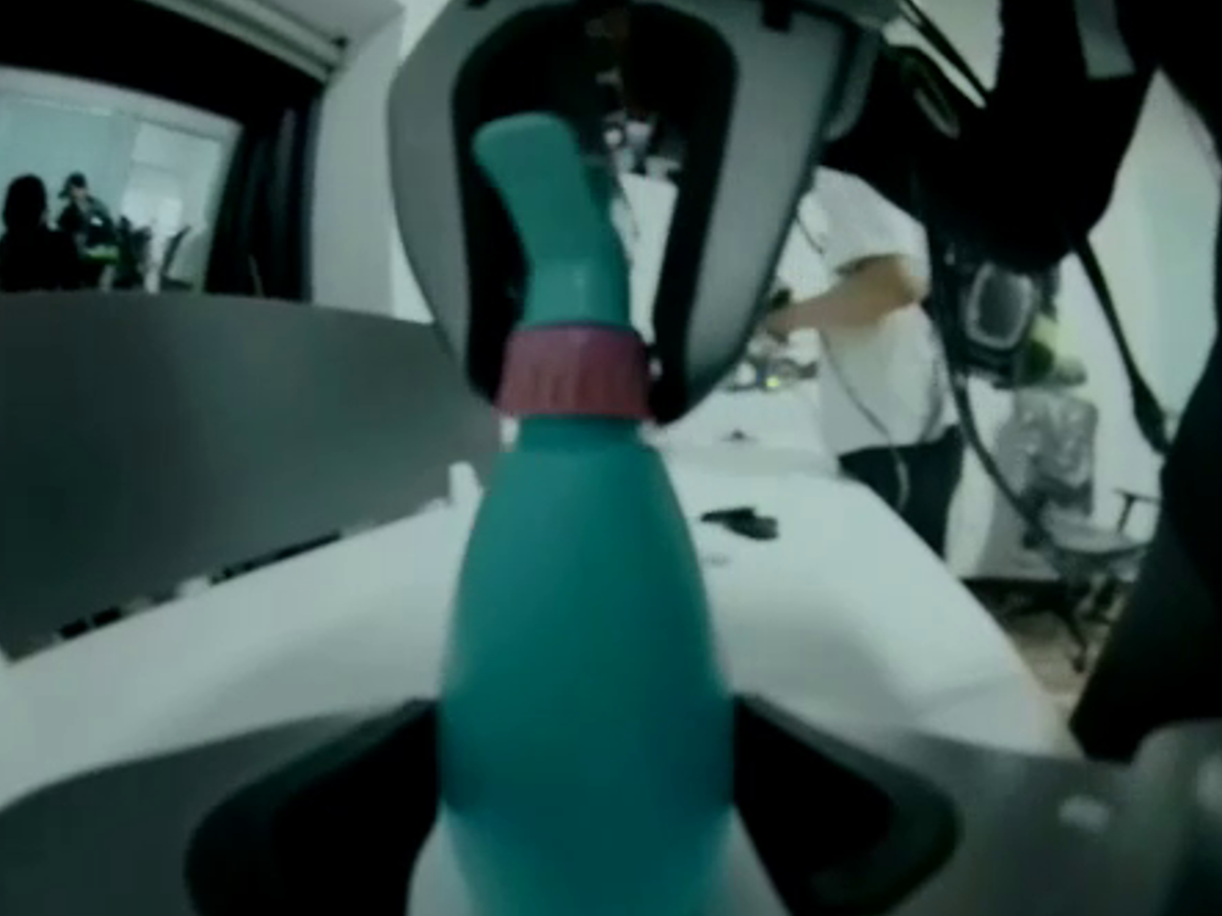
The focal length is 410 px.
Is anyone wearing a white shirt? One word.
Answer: Yes
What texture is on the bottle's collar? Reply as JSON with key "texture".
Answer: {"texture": "vertical ridges"}
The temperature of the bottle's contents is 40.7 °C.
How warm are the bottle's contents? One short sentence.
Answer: The bottle's contents are at 40.7 °C.
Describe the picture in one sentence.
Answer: A gripper holds a teal bottle with a pink collar over a white table, with people in the background.
